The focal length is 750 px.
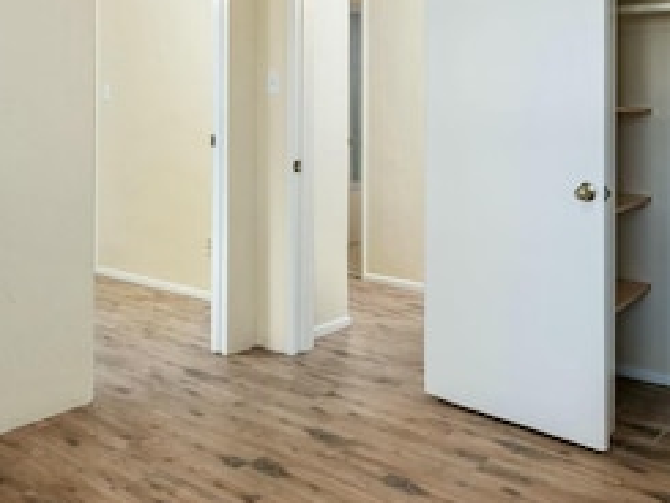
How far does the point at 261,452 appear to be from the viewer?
9.45 ft

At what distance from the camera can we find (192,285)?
4939 millimetres

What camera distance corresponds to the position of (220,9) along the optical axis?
357 cm

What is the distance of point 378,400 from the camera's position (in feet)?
11.0

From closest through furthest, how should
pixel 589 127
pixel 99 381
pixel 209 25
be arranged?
1. pixel 589 127
2. pixel 99 381
3. pixel 209 25

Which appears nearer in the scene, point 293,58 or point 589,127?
point 589,127

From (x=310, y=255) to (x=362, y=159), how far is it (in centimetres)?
173

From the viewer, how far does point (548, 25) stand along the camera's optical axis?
2.69 metres

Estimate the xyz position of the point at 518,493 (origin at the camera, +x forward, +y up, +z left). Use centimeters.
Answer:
(261, -76, -60)

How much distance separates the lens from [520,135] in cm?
285

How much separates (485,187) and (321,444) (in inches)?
45.7

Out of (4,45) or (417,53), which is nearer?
(4,45)

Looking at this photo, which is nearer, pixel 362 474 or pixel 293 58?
pixel 362 474

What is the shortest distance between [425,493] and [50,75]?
2.08 metres

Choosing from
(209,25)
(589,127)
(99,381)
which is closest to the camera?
(589,127)

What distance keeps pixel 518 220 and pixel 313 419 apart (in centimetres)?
114

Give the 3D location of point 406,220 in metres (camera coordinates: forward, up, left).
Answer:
(5.28, 0.26, -0.50)

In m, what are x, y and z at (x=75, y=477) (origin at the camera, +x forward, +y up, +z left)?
(2.73, -0.73, 0.88)

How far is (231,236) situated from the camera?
379cm

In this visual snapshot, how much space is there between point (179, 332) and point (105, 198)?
1593mm

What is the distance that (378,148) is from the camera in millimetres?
5321

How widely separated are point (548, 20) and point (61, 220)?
2.08 metres

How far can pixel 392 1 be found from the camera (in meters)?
5.06
